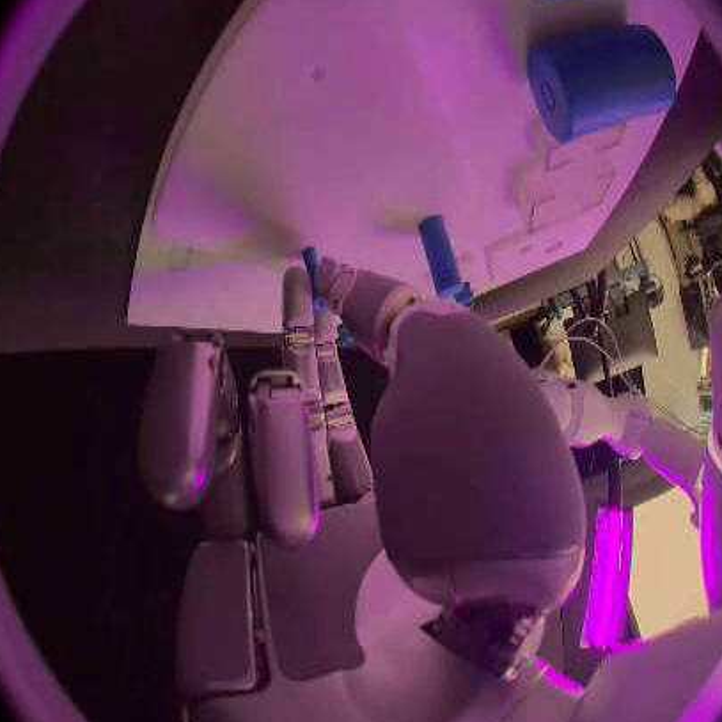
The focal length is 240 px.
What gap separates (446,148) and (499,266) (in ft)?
0.62

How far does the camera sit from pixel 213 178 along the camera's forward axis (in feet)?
0.26

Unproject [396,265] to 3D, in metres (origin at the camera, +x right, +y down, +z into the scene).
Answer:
(0.030, -0.066, 0.196)

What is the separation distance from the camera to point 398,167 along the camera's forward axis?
103 mm

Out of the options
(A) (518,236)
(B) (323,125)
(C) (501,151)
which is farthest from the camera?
(A) (518,236)

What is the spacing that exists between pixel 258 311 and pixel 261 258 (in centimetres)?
7.1

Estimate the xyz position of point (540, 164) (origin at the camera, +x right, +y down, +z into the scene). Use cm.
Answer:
(10.0, -9.1, 9.3)

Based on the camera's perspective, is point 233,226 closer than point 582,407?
Yes

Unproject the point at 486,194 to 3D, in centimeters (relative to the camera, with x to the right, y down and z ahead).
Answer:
(8.2, -8.9, 12.8)

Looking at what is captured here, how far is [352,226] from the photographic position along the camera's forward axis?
138mm

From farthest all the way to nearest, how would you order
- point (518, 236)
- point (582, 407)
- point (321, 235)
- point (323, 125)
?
point (582, 407) → point (518, 236) → point (321, 235) → point (323, 125)

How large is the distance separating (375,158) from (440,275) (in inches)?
2.34

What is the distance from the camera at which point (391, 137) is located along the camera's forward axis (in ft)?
0.28

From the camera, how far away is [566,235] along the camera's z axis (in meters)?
0.19

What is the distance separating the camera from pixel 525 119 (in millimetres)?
76

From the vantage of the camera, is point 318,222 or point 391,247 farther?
point 391,247

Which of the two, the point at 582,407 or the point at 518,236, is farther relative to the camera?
the point at 582,407

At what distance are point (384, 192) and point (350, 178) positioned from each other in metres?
0.02

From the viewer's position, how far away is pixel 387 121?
0.08m

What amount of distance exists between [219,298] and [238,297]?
0.01 m

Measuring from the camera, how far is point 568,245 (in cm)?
22.0

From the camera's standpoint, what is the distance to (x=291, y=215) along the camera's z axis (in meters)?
0.12

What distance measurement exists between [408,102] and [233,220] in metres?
0.09
